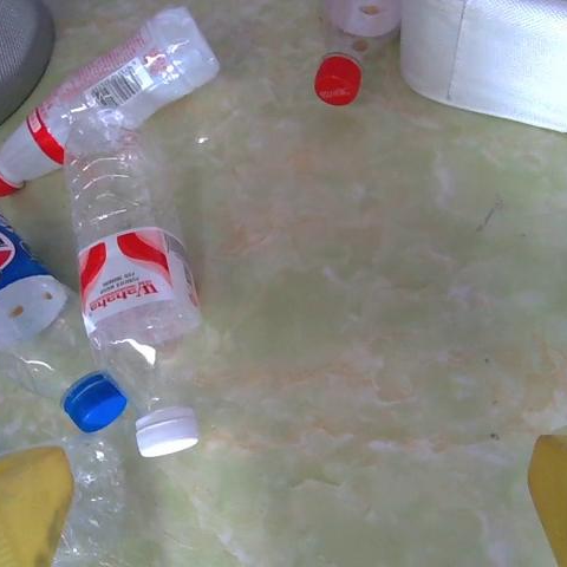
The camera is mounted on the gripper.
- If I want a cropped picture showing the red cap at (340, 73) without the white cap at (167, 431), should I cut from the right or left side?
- Left.
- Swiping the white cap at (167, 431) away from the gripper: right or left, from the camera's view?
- Left.
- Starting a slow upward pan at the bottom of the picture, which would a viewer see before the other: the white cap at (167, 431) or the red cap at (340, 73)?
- The white cap.
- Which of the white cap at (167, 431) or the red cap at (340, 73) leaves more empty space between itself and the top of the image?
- The white cap.
